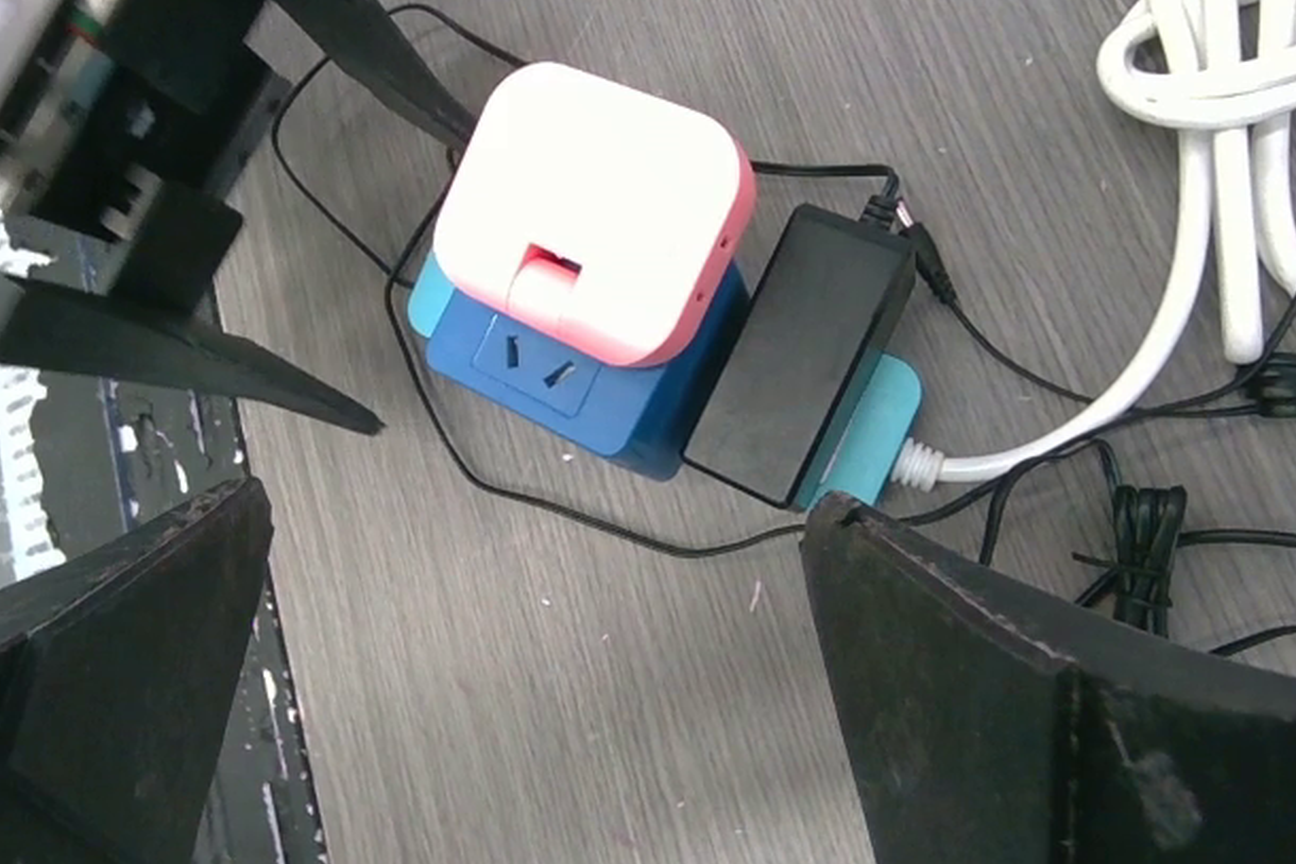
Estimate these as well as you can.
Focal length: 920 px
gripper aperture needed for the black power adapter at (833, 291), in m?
0.032 m
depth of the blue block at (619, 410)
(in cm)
21.1 cm
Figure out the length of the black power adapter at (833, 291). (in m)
0.071 m
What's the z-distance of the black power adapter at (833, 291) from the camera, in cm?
21.6 cm
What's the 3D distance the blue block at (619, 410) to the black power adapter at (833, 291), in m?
0.058 m
